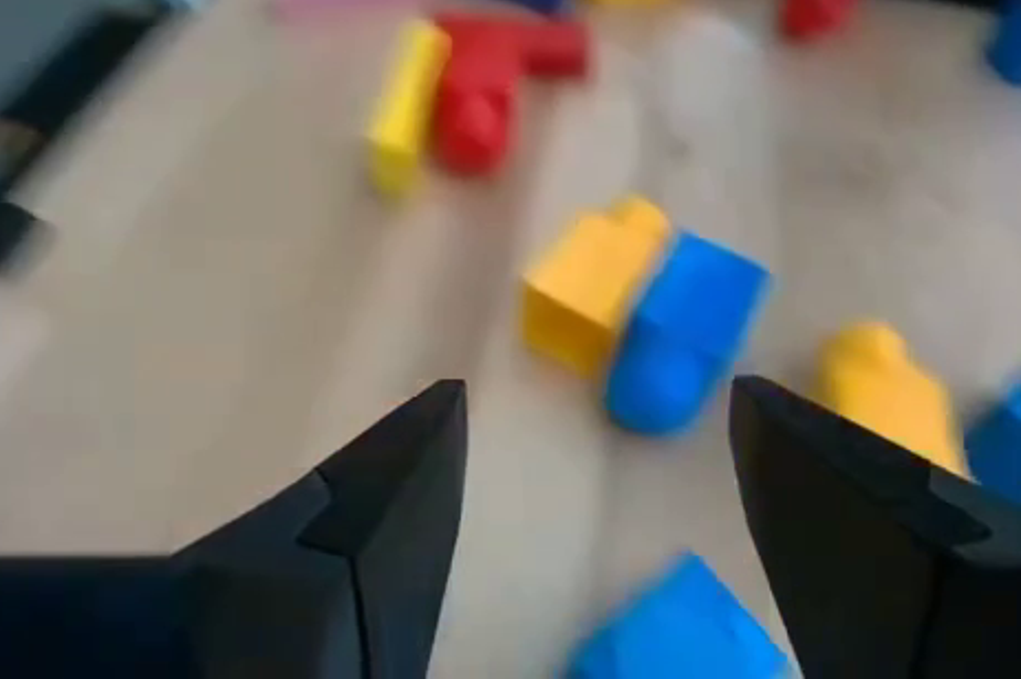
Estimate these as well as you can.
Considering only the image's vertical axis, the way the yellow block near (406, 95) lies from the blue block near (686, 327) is up.
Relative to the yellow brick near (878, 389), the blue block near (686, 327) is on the left in the image.
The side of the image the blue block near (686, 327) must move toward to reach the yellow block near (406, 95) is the left.
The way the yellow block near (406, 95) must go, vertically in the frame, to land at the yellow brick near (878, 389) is down.
